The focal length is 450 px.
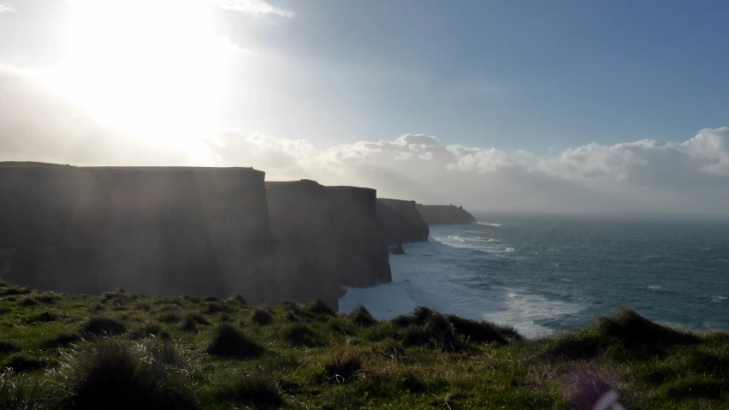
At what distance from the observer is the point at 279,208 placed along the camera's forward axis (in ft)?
168

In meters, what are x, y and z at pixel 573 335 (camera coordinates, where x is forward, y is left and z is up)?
(9.05, -4.20, -2.63)

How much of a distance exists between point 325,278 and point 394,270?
18.5 metres

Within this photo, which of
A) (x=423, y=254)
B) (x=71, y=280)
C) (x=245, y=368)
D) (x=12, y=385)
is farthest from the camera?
(x=423, y=254)

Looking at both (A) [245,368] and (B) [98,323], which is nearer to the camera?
(A) [245,368]

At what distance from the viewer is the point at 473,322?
12469mm

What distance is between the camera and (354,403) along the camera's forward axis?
6039mm

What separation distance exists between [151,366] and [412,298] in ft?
140

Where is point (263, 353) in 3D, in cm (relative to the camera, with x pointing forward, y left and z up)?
(998, 223, -330)

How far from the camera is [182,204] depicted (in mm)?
39500

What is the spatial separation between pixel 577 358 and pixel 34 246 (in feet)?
124

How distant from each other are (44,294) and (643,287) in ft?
177

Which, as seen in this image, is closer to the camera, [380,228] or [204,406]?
[204,406]

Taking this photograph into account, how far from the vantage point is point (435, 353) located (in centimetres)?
948

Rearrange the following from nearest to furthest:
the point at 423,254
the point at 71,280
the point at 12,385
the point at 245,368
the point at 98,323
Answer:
the point at 12,385 < the point at 245,368 < the point at 98,323 < the point at 71,280 < the point at 423,254

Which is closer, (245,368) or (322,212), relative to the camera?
(245,368)

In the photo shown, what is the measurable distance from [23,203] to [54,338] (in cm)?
3054

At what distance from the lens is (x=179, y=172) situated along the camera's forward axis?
39594 millimetres

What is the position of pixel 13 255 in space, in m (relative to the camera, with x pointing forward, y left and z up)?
(32.53, 25.39, -3.65)

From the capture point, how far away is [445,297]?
46031 millimetres

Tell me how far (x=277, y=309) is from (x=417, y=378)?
12.4 meters

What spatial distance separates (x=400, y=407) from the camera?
19.1 ft

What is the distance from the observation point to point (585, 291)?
47844 millimetres
